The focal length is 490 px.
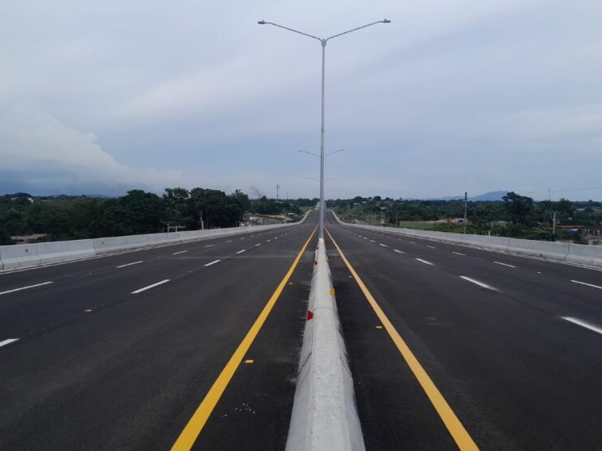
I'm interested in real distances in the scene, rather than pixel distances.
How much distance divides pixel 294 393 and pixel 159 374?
1869 millimetres

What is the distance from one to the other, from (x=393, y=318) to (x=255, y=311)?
2906mm

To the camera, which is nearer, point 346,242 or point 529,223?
point 346,242

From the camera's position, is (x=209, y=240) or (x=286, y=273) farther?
(x=209, y=240)

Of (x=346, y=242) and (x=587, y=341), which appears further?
(x=346, y=242)

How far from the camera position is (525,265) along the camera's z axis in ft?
73.0

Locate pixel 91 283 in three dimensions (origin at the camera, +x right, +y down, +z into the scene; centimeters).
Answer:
(-648, 179, 1502)

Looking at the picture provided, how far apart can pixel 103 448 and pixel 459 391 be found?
3846 mm

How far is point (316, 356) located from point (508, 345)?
3.94m

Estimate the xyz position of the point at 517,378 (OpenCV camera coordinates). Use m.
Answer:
(2.73, 1.93, 6.20)

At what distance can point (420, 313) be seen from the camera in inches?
405

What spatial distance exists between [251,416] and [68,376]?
2752 mm

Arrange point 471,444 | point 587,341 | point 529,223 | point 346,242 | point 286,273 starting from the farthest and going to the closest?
point 529,223 → point 346,242 → point 286,273 → point 587,341 → point 471,444

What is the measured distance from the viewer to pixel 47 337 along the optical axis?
8136 mm

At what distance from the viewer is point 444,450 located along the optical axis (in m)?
4.26

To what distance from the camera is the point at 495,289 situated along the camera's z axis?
14.1 meters

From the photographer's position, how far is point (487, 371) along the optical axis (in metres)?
6.45

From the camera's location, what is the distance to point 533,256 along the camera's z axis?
2777 centimetres

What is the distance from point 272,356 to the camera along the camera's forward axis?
7017 mm

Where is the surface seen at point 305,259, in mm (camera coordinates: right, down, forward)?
(229, 1658, 23584)

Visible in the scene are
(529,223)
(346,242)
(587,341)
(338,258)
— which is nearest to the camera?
(587,341)

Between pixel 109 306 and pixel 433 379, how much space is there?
7712 mm

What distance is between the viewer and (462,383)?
5961 mm
